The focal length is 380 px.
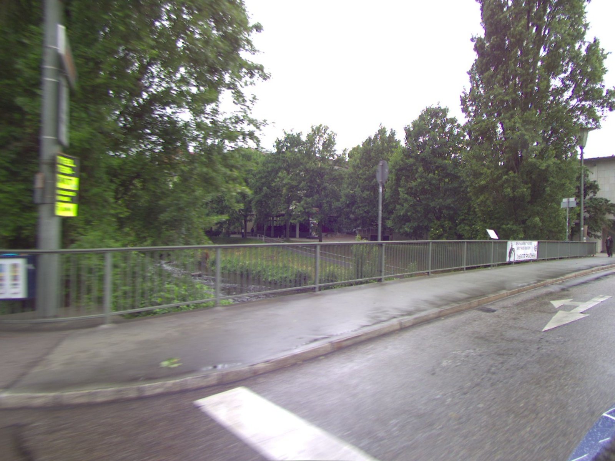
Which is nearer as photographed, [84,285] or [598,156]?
[84,285]

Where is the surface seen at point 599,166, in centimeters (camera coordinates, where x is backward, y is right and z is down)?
(-3985, 3060, -641)

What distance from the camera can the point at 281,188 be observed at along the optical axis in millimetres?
47347

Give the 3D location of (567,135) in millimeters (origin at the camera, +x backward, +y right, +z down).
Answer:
(-27534, 18859, -6650)

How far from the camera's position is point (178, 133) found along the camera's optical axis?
787cm

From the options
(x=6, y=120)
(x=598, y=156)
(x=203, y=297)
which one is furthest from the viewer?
(x=598, y=156)

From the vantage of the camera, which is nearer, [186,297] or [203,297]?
[186,297]

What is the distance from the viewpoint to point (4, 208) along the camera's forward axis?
6487 millimetres

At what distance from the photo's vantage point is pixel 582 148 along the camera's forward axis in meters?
27.1

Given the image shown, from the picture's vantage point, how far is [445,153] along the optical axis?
128 feet

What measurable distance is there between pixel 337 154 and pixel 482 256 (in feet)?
124

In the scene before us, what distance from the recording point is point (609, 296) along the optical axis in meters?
8.78

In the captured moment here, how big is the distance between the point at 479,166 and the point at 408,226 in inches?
320

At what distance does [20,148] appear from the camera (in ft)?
21.6

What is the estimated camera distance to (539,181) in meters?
32.1

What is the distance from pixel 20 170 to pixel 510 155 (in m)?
28.7

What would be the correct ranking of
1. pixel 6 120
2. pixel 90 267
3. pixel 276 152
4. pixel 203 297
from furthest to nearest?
pixel 276 152, pixel 203 297, pixel 6 120, pixel 90 267

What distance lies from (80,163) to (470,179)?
28.6m

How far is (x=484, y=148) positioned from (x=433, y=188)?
18.0 ft

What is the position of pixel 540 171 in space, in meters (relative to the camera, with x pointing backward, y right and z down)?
(-26.15, 16.05, -3.92)

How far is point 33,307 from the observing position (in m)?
8.43

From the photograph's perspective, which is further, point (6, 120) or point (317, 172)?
point (317, 172)

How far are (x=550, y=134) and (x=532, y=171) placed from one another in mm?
2809
